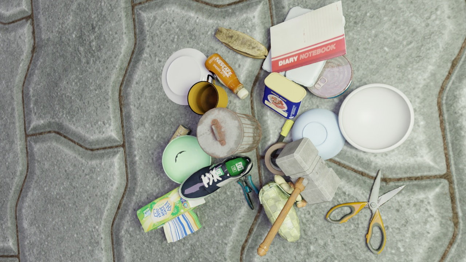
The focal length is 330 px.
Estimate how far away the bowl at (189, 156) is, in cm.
105.0
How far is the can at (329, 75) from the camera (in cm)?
92.3
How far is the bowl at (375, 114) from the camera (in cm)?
86.9
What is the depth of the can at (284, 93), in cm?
93.9
